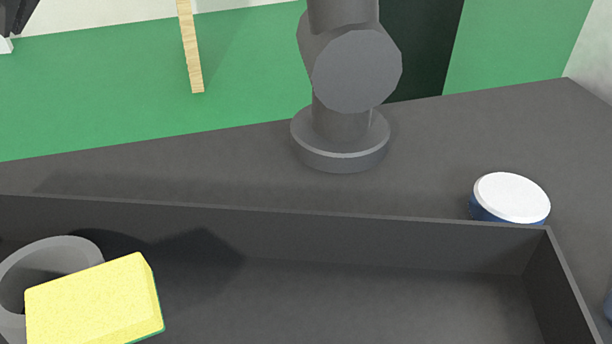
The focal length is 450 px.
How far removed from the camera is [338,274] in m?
0.471

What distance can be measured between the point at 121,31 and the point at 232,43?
65.1 centimetres

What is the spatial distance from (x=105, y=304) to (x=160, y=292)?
11.2 cm

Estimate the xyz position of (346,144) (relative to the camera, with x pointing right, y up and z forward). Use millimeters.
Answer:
(54, 37, 590)

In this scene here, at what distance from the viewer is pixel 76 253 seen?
0.440 metres

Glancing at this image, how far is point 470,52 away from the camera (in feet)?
7.646

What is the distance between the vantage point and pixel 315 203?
555 millimetres

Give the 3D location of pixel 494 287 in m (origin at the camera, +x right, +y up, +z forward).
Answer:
(0.194, -0.119, 0.460)

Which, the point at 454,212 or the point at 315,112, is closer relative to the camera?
the point at 454,212

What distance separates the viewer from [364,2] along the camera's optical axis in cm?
48.1

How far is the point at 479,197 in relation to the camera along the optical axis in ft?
1.700

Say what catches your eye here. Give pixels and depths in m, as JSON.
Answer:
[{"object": "sponge", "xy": [96, 306], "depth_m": 0.340}, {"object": "can", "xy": [508, 200], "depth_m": 0.513}]

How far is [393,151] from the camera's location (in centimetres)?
63.8

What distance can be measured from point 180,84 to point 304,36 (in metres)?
1.616

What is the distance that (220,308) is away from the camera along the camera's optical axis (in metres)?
0.438

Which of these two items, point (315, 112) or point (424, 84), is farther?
point (424, 84)

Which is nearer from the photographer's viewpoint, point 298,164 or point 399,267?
point 399,267

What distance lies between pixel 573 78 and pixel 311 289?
65.2cm
